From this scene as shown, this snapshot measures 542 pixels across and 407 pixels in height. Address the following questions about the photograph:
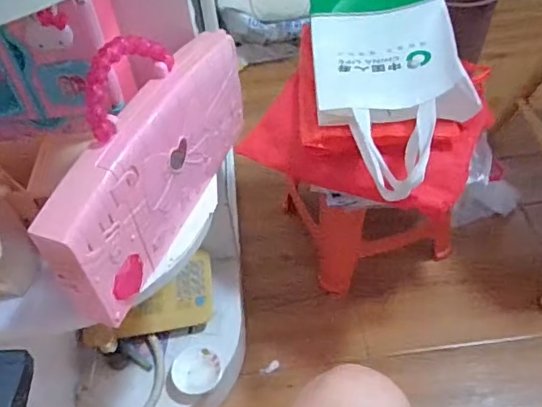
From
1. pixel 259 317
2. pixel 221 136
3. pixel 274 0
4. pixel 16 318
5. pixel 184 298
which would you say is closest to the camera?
pixel 16 318

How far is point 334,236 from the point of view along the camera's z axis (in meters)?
0.907

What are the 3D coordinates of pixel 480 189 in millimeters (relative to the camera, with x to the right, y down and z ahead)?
(449, -31, 1091)

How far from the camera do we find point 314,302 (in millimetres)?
978

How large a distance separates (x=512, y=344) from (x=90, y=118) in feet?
2.621

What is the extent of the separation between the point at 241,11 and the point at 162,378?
1.042 m

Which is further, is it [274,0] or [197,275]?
[274,0]

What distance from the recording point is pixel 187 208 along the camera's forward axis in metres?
0.600

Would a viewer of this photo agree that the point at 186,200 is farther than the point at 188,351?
No

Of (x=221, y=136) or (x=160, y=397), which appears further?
(x=160, y=397)

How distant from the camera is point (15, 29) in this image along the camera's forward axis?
0.496 m

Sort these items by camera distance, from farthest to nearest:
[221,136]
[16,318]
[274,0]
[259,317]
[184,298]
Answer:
[274,0], [259,317], [184,298], [221,136], [16,318]

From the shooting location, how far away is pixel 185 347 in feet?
2.710

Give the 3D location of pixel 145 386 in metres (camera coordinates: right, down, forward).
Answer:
(-0.193, 0.282, 0.788)

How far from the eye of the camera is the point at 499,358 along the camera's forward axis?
0.875m

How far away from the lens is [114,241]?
1.550ft

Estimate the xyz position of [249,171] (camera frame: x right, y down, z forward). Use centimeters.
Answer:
(-5.2, -7.5, 119.8)

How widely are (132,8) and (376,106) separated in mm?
383

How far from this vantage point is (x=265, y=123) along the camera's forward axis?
2.547 ft

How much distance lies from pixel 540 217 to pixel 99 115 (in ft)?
3.151

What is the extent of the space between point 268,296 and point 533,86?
0.727m

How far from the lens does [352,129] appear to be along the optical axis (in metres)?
0.691

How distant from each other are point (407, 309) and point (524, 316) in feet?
0.680
